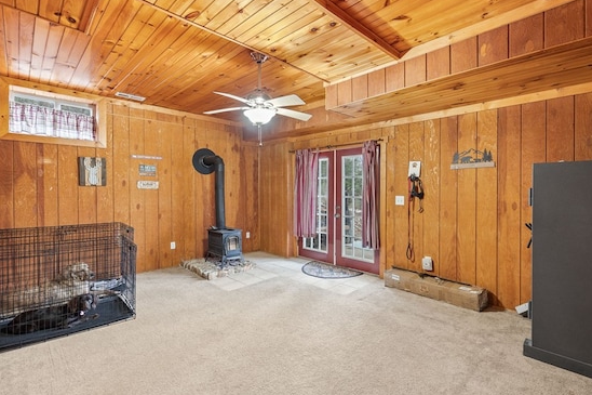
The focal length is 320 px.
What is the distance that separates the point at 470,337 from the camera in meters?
2.76

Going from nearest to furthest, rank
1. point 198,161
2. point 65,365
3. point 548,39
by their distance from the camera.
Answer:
point 548,39, point 65,365, point 198,161

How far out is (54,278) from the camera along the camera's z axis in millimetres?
4055

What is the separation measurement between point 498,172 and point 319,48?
7.95ft

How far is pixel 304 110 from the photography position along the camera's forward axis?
16.4ft

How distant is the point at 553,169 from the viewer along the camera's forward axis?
2367 millimetres

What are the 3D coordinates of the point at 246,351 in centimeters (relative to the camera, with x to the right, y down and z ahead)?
(-39, 125, 260)

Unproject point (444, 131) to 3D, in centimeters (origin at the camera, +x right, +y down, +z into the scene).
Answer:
(186, -82, 387)

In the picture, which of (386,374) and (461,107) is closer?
(386,374)

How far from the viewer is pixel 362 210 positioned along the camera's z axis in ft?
15.7

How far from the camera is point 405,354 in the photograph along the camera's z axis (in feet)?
8.19

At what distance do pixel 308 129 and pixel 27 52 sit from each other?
3.42 m

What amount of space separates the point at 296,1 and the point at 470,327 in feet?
10.3

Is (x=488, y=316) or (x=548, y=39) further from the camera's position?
(x=488, y=316)

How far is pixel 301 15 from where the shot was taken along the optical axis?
7.27ft

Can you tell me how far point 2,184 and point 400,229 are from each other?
503 cm

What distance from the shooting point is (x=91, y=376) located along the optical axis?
230 cm

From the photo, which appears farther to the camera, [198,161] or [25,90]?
[198,161]

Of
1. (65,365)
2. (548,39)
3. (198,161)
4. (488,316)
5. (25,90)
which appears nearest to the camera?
(548,39)

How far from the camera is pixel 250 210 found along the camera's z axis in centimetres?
644

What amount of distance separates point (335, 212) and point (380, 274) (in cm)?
125

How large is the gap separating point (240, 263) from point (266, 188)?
1.77 meters

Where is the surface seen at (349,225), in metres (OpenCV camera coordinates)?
(0.88, 0.46, 5.13)
